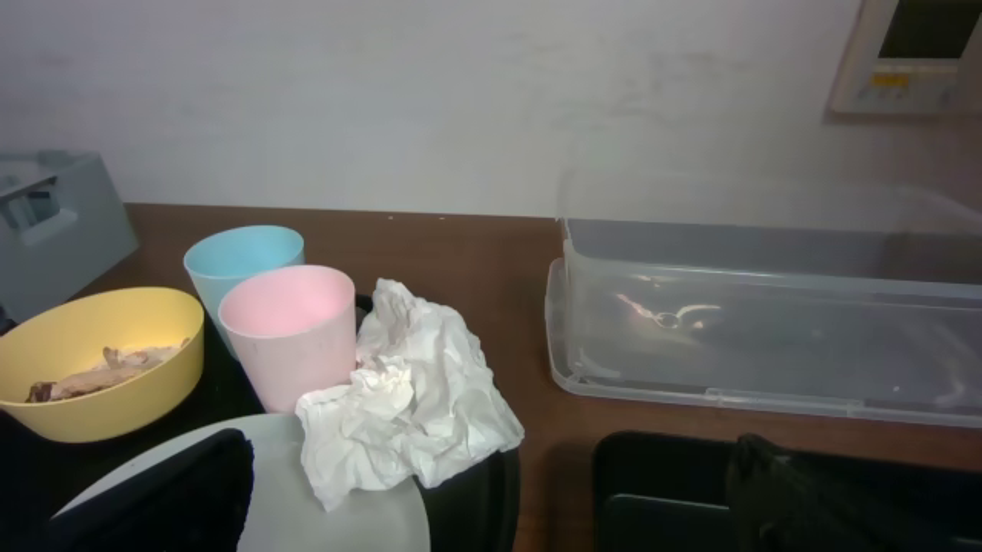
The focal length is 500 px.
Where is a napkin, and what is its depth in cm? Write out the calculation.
Position in the image: (421, 419)
Endpoints: (305, 434), (479, 347)
Size in pixels = √((479 − 305)² + (434 − 347)²) = 195 px
Physical size ≈ 10.8 cm
Depth = focal length × physical size ÷ size in pixels = 500 × 10.8 ÷ 195 = 27.7 cm
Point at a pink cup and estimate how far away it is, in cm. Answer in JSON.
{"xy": [287, 308], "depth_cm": 32.7}
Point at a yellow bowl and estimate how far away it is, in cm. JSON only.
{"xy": [138, 316], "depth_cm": 36.6}
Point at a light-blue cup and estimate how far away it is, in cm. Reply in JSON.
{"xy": [250, 250], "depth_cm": 37.4}
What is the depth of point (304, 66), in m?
0.553
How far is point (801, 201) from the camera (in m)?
0.571
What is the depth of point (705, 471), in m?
0.261
